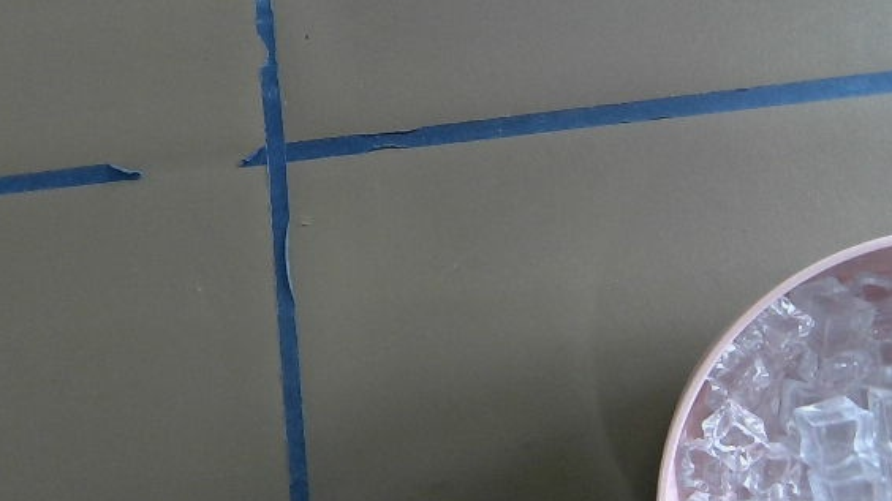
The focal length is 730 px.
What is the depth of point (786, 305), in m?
0.29
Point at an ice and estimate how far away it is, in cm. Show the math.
Pixel: (834, 427)
Endpoints: (801, 442), (871, 422)
Size in the image = √((871 − 801)² + (442 − 422)²) = 73 px
Real size ≈ 2.8 cm
Distance from the camera = focal length × real size / size in the image = 730 × 2.8 / 73 = 28.0 cm
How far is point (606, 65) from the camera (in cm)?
35.6
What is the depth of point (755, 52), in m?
0.35
